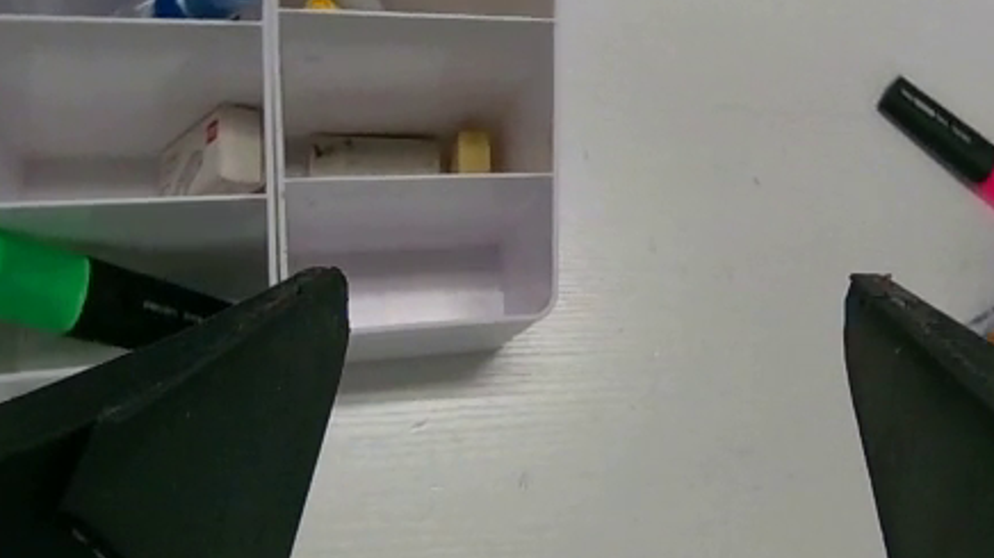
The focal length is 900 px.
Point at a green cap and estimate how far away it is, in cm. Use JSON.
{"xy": [14, 279], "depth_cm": 27.1}
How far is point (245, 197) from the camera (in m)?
0.284
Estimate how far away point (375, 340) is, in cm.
32.2
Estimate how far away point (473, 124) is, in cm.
38.7
